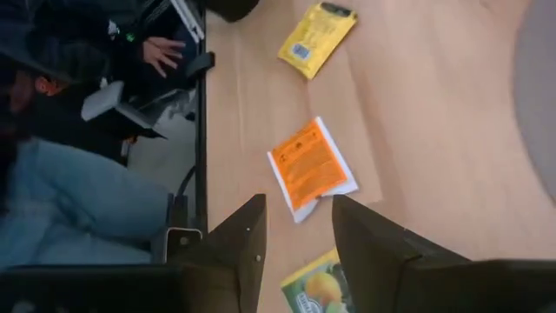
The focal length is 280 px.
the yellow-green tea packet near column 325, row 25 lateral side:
Right.
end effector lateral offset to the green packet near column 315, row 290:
Right by 2 centimeters.
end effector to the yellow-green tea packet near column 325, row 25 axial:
22 centimeters.
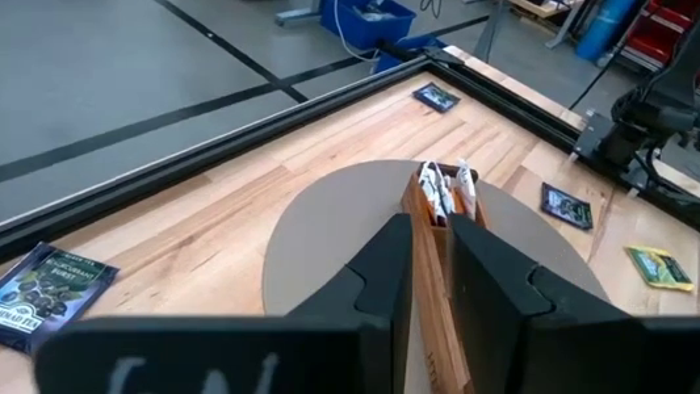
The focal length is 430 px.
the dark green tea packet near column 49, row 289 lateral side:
Left.
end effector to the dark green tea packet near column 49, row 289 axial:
16 centimeters.
